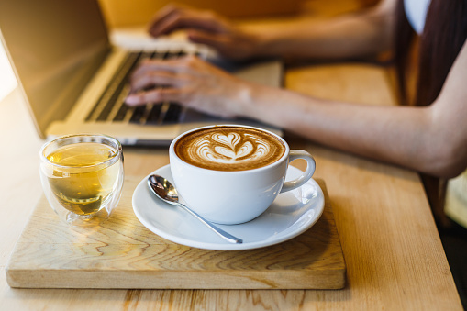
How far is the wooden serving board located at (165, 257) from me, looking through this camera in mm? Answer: 545
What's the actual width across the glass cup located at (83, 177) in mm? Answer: 69
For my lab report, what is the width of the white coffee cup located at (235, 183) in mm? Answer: 105
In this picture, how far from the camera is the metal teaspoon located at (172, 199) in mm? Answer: 589
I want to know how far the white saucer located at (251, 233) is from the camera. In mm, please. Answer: 557
